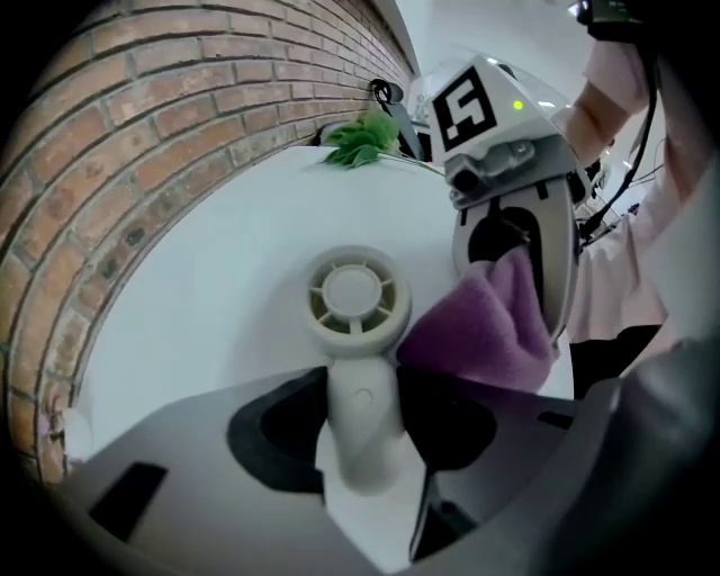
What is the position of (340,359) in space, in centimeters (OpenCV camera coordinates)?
(-1.1, 3.8, 8.5)

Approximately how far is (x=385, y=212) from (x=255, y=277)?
170 millimetres

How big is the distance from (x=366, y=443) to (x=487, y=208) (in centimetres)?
17.2

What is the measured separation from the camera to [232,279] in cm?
14.2

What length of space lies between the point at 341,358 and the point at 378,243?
0.416 ft

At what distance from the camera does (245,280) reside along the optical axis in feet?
0.466

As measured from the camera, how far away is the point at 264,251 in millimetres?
163

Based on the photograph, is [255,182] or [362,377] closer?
[362,377]

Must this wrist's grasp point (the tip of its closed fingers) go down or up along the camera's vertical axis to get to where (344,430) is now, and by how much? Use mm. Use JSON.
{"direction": "down", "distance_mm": 21}

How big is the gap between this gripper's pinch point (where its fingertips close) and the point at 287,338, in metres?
0.065

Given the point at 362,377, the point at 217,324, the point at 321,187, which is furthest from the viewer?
the point at 321,187

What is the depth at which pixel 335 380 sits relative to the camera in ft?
0.265

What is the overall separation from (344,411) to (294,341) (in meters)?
0.063

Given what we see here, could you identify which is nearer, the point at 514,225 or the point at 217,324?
the point at 514,225

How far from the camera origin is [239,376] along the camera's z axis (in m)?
0.099

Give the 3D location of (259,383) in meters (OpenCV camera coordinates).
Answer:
(-0.077, 0.074, 0.108)

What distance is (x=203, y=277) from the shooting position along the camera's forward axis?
0.141 meters

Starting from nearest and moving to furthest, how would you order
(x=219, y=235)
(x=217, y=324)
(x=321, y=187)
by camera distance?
(x=217, y=324) < (x=219, y=235) < (x=321, y=187)

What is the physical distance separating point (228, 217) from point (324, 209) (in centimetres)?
14.0

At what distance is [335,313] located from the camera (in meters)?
0.085

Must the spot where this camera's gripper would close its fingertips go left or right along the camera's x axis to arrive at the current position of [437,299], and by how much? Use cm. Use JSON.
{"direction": "right", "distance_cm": 6.0}

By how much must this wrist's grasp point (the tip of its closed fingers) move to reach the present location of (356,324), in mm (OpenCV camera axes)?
(-10, -34, -26)

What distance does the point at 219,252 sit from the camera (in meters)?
0.160

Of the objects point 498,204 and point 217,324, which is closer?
point 498,204

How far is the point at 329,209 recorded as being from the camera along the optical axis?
0.205 meters

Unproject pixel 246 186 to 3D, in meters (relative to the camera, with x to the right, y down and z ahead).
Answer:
(-0.205, -0.181, 0.246)

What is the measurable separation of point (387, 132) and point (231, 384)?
42.4 cm
